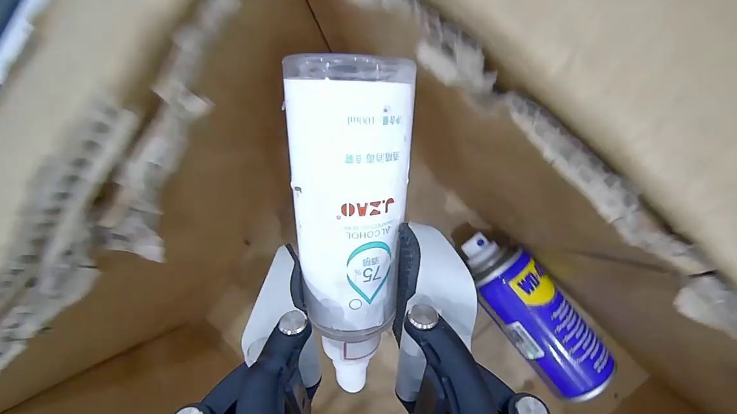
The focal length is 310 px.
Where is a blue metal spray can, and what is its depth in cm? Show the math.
Pixel: (538, 324)
Edge pixels: (472, 234), (599, 395)
Apparent span = √((599 - 472)² + (395 - 234)²) = 205 px
Physical span ≈ 12.3 cm
Depth = focal length · physical span / apparent span = 310 · 12.3 / 205 = 18.6 cm
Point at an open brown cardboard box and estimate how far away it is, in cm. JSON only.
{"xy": [572, 38], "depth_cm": 6.3}
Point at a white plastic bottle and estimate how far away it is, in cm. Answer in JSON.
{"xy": [347, 168], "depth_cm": 9.0}
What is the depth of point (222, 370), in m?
0.244
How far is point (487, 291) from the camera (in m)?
0.188
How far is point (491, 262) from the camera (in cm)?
18.5
